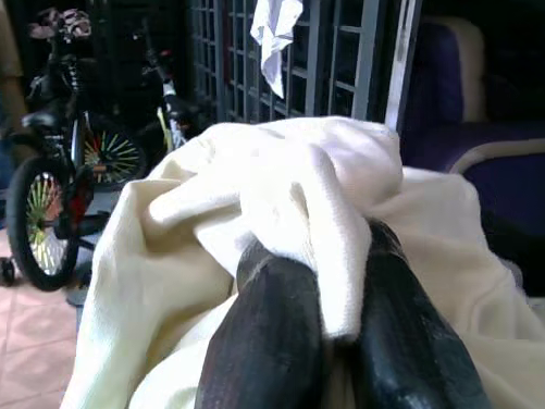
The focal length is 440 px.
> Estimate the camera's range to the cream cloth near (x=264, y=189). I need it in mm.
81 millimetres
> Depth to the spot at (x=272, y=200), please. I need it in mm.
77 millimetres
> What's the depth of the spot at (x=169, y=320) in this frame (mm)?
101 millimetres
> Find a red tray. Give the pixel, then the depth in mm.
not in the image
